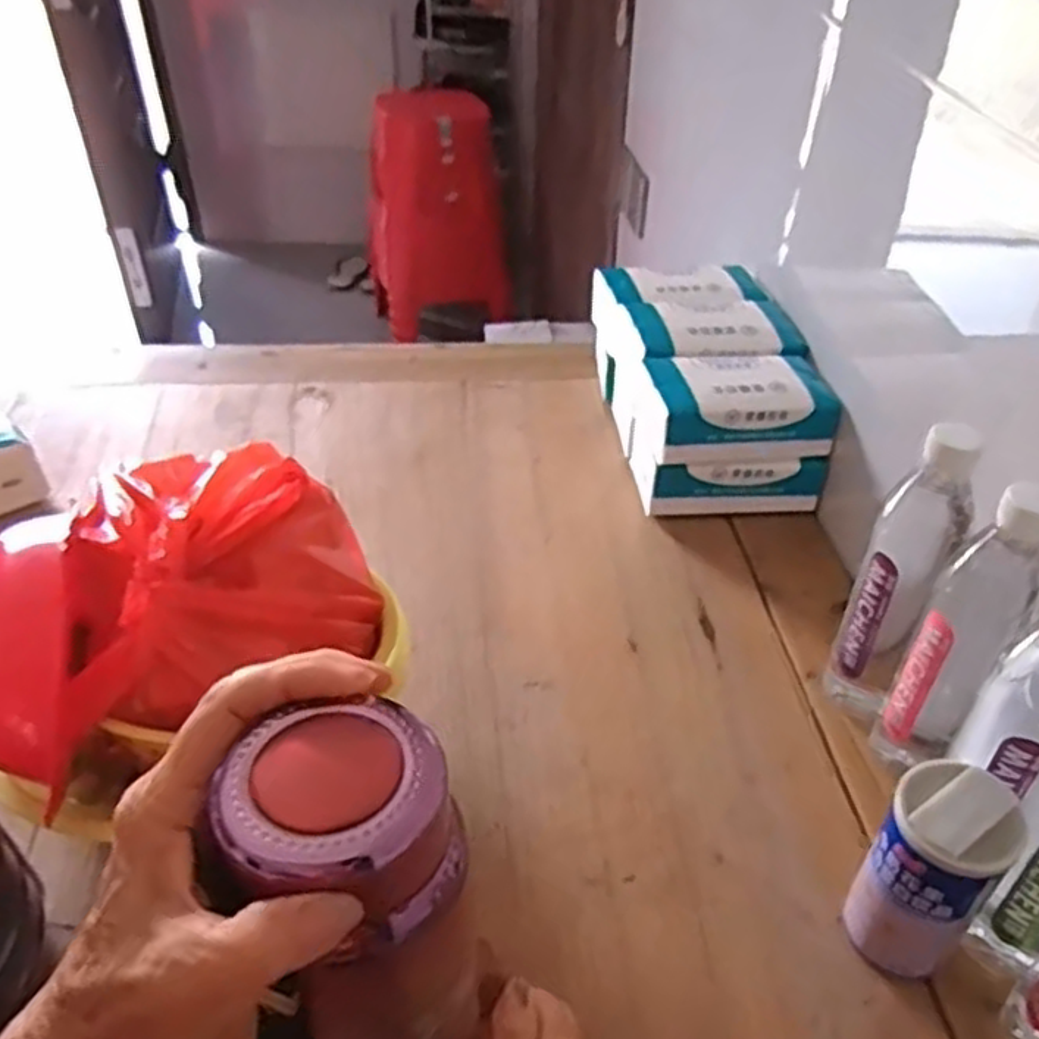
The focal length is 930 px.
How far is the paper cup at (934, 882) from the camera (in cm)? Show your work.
Edges: (984, 769), (882, 971)
Actual size ≈ 12.4 cm
Size in the image = √((984 − 882)² + (971 − 769)²) = 226 px
Depth = focal length × actual size ÷ size in the image = 930 × 12.4 ÷ 226 = 51.0 cm
